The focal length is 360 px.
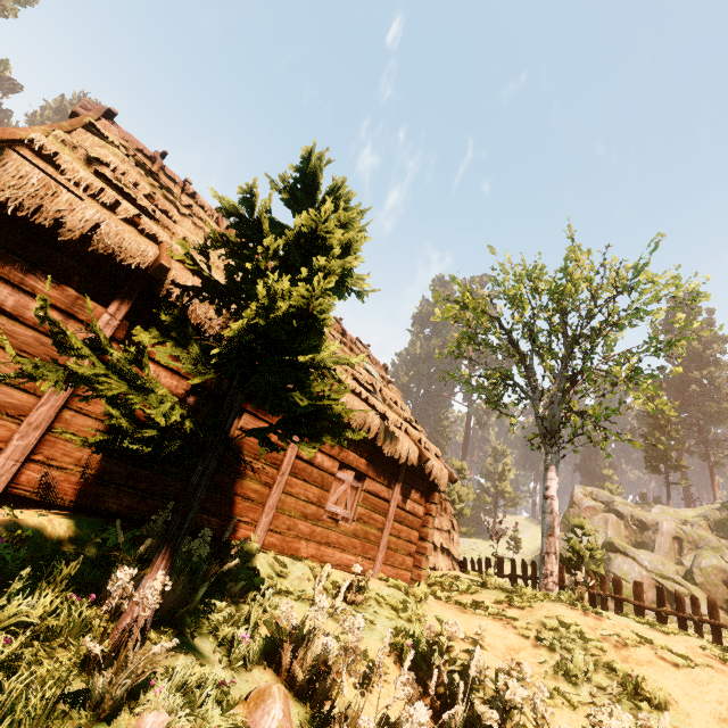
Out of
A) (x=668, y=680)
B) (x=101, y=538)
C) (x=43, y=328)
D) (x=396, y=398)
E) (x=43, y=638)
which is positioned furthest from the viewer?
(x=396, y=398)

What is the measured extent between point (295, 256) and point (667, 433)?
5691 centimetres

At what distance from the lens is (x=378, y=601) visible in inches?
263

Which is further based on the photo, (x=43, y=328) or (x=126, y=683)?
(x=43, y=328)

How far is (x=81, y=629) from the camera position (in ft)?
10.1

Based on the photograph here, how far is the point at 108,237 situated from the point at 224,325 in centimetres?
200

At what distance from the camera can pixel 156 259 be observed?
5.37 m

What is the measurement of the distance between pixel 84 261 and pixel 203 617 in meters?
4.98

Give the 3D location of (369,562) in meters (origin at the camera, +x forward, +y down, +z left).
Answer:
(9.29, 5.07, -0.13)

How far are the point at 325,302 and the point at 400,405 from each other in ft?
35.6

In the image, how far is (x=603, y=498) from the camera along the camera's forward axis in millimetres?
43625

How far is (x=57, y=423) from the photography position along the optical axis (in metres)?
4.81

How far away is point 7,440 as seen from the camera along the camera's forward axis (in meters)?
4.44

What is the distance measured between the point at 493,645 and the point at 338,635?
11.4 feet

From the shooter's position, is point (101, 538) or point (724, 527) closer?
point (101, 538)

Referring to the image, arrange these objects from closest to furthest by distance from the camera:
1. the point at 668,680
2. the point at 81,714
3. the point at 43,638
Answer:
the point at 81,714 < the point at 43,638 < the point at 668,680

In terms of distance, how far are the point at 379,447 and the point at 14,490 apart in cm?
724

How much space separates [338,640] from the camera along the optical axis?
16.1ft

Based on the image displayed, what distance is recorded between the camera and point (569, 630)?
733cm

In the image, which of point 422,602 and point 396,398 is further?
point 396,398

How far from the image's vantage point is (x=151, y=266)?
530 cm

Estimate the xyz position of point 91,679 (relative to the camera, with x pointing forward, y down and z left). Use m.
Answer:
(2.79, 2.42, 2.09)

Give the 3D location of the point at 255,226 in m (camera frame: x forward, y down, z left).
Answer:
(4.61, -1.74, 1.38)
